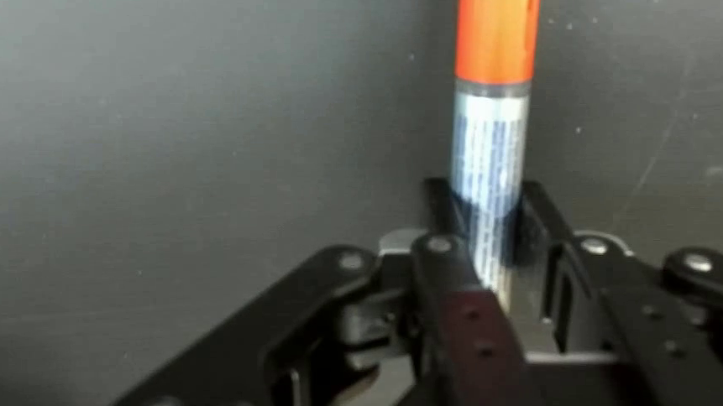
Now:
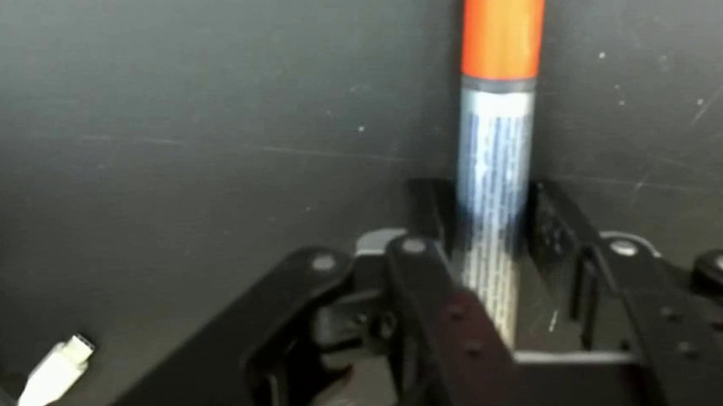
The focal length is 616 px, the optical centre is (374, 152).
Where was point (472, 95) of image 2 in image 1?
moved
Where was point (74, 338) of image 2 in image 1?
out of view
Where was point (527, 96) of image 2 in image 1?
moved
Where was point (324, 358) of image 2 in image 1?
on the gripper
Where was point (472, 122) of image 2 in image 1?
moved
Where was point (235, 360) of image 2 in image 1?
on the gripper
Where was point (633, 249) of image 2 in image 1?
on the gripper
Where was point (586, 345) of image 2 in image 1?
on the gripper
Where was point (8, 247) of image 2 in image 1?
out of view
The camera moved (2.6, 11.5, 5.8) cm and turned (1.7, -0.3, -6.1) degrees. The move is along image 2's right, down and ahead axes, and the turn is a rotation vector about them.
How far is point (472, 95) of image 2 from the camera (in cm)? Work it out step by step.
Match in image 1: it moved, so can't triangulate
Depth by eye ≈ 14.9 cm
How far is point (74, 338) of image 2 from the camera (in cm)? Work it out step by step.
Match in image 1: out of view, so can't triangulate
Depth by eye ≈ 19.4 cm
